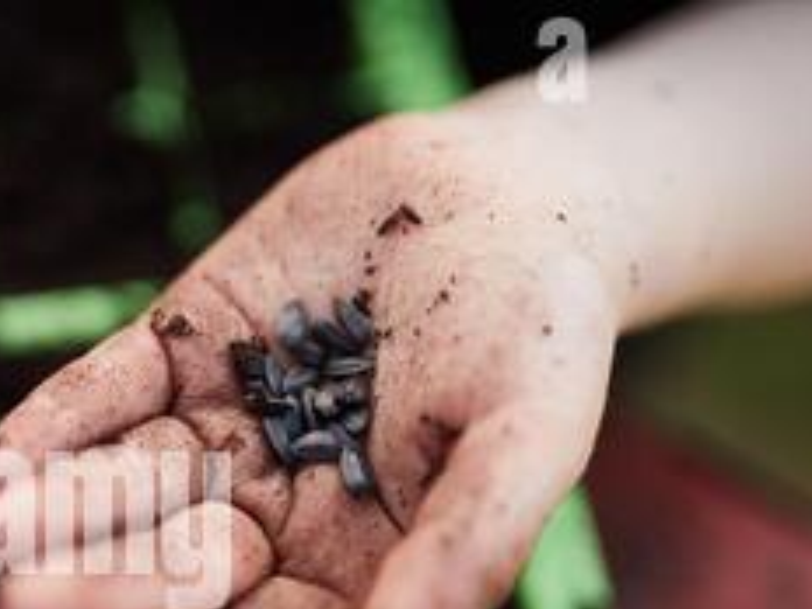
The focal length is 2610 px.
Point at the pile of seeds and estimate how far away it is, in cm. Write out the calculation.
Pixel: (316, 390)
Opposite edges: (295, 302), (348, 491)
Size in pixels = √((348 - 295)² + (491 - 302)²) = 196 px
Real size ≈ 2.7 cm
Distance from the camera = focal length · real size / size in pixels = 2610 · 2.7 / 196 = 36.0 cm
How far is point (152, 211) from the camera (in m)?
0.458
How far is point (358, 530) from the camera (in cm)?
35.2
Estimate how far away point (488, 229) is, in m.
0.356
